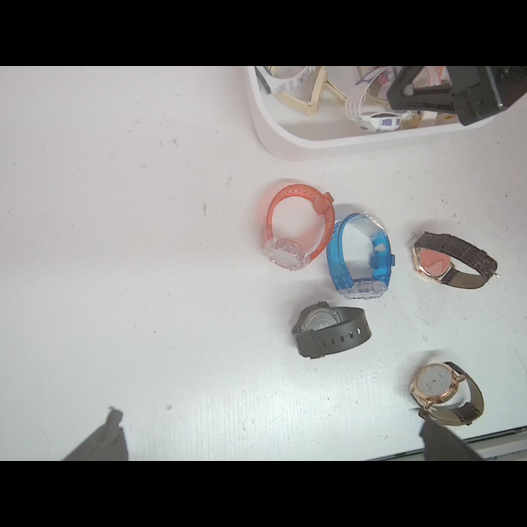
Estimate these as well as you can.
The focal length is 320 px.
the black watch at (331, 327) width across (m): 0.06
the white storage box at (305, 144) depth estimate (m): 0.26
